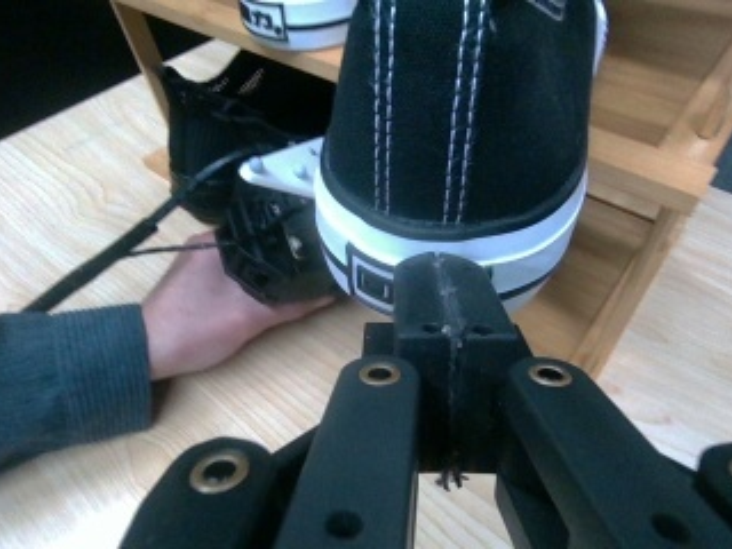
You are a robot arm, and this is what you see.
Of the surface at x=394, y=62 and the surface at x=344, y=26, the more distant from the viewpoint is the surface at x=344, y=26.
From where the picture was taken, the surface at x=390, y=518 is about 4.9 cm away.
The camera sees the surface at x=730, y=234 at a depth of 40.2 cm.
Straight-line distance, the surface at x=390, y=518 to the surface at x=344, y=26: 24.3 cm.
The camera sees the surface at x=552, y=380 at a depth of 7.2 cm.
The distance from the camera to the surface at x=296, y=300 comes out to 32.1 cm.
